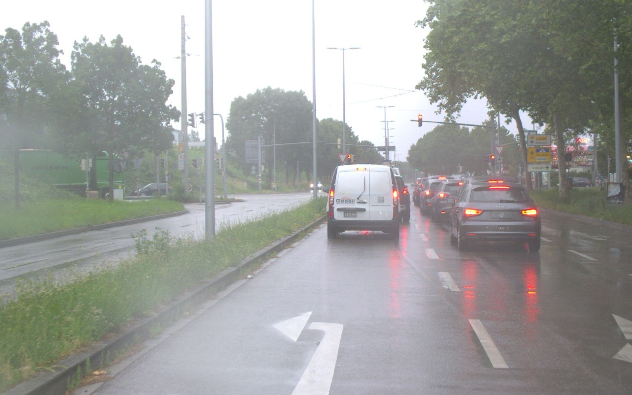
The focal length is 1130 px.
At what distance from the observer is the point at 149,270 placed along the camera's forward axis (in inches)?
502

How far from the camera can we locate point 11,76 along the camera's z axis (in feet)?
147

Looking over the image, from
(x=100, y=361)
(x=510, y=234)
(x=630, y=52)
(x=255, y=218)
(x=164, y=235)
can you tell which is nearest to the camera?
(x=100, y=361)

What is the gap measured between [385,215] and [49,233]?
11.4 m

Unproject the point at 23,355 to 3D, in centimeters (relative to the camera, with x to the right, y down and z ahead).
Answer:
(-197, 109, 763)

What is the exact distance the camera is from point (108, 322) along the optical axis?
911cm

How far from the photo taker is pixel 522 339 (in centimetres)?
1051

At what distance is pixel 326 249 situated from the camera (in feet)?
74.3

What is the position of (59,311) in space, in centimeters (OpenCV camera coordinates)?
(-199, 92, 881)

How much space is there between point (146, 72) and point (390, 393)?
51.6m

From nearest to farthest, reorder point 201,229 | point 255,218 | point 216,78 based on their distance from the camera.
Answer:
1. point 201,229
2. point 216,78
3. point 255,218

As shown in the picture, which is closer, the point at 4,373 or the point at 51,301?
the point at 4,373

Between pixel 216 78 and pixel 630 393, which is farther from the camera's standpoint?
pixel 216 78

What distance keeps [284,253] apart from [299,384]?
517 inches

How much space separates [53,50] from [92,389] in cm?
3805

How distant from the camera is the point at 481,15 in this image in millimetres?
43372

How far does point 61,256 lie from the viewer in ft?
42.3

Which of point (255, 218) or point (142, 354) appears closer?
point (142, 354)

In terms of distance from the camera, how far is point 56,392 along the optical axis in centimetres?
720

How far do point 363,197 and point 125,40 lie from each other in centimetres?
3504

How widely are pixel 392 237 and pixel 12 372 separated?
19.8m

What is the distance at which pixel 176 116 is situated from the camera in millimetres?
58346

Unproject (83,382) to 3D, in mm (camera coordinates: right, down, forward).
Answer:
(-1568, 1278, 7680)
